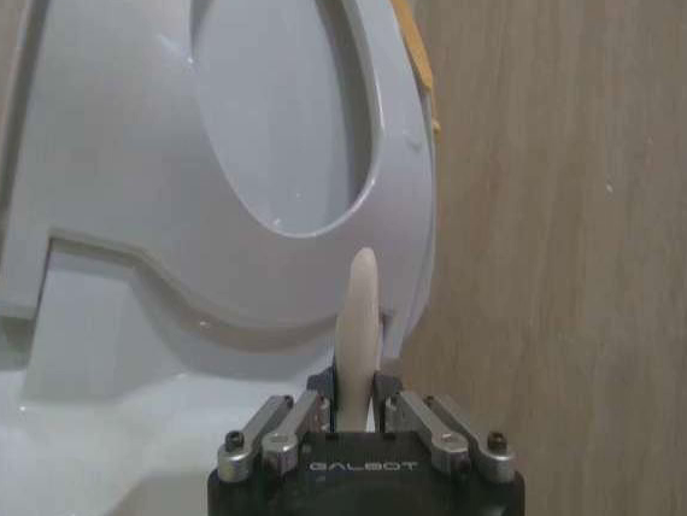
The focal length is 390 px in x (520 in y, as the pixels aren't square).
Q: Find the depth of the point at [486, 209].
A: Looks like 74.0 cm.
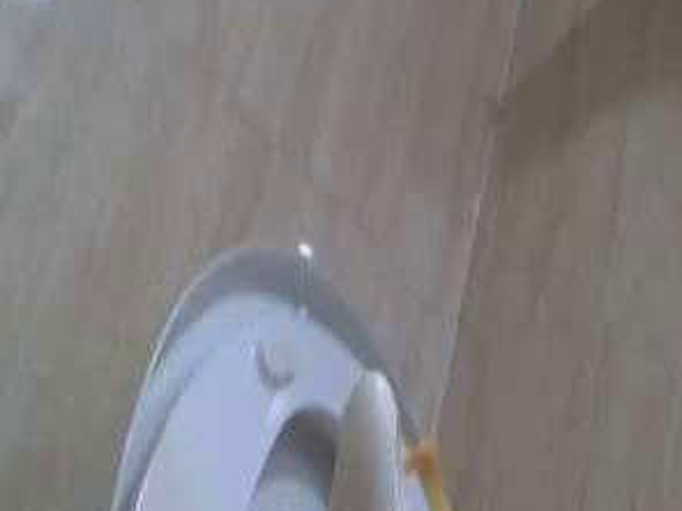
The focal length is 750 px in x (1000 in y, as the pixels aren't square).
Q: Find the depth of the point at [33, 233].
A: Looks like 72.2 cm.
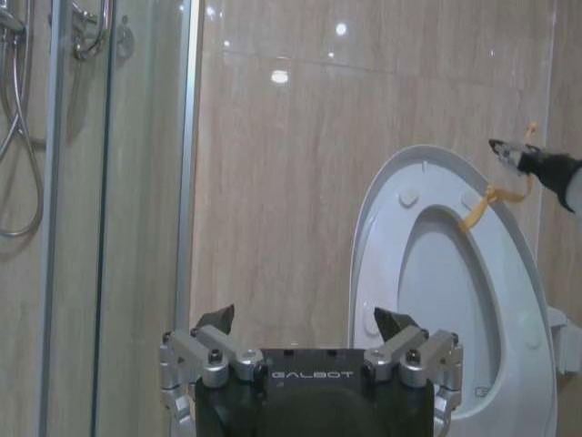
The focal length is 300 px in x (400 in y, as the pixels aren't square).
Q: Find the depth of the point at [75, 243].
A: Looks like 41.5 cm.
